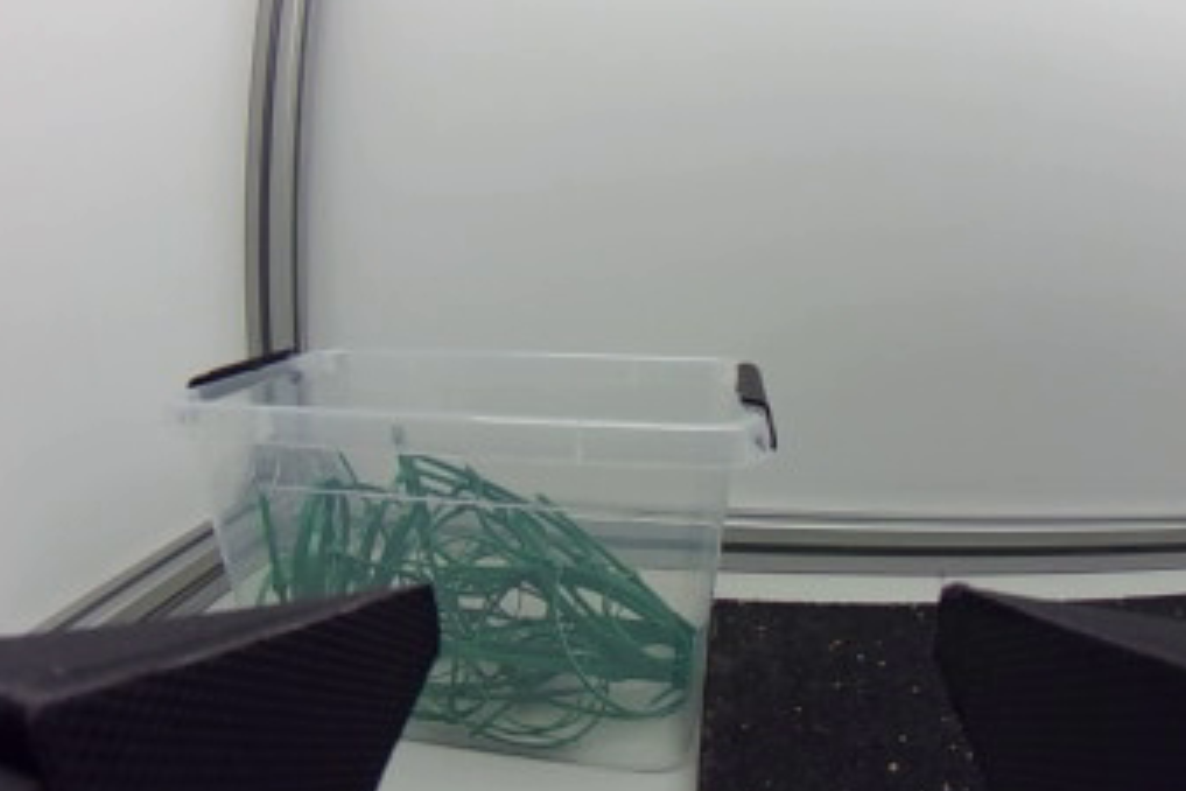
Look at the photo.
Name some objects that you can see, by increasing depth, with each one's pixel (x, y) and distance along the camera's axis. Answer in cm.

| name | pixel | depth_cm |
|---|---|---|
| clear plastic bin | [565, 516] | 31.4 |
| green cable | [551, 635] | 33.2 |

